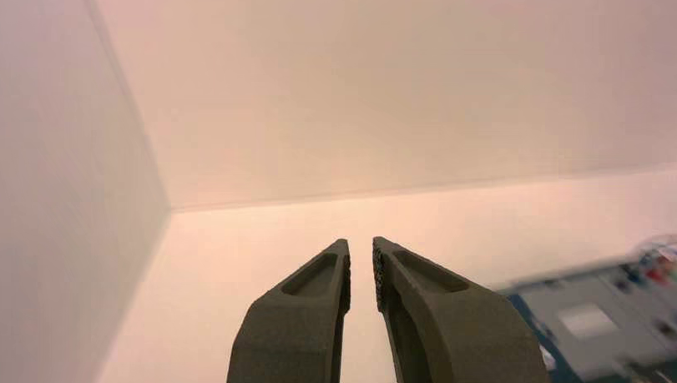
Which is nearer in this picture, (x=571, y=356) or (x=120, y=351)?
(x=571, y=356)

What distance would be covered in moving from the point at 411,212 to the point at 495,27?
0.911 feet

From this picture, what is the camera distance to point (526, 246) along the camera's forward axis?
0.47m

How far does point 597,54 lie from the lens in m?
0.53

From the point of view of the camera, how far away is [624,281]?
1.324 feet

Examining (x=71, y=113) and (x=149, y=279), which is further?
(x=149, y=279)

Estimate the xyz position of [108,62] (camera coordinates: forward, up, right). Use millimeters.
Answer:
(456, 164, -293)

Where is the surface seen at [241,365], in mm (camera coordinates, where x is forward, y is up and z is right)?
(69, -33, -19)

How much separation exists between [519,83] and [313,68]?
0.31m

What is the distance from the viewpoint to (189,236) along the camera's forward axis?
51.5 centimetres

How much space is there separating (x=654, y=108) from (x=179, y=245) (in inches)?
30.85

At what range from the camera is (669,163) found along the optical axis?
2.052 feet

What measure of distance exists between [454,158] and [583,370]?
346mm

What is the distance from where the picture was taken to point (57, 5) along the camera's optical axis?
38.4cm

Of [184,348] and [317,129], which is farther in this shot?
[317,129]

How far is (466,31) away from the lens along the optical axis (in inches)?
19.02

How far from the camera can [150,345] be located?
1.267 ft

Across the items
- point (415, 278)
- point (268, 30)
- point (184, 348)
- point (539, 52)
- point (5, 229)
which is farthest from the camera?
point (539, 52)

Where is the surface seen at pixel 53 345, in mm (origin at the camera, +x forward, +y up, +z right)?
(343, -149, -274)

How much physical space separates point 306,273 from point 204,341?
34.7cm

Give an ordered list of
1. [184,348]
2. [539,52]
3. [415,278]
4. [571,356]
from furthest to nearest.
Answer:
1. [539,52]
2. [184,348]
3. [571,356]
4. [415,278]

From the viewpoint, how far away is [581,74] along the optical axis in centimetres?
54.3

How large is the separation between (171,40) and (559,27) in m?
0.52
